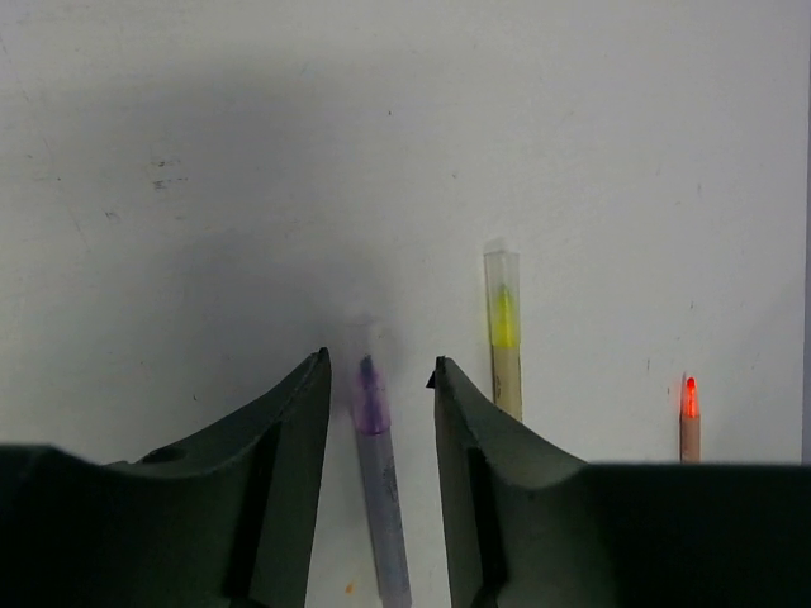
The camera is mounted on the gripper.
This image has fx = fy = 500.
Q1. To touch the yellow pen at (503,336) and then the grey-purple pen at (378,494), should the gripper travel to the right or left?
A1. Left

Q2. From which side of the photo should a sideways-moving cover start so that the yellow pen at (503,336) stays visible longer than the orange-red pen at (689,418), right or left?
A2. Right

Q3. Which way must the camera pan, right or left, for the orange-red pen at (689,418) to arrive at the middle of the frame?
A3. Right

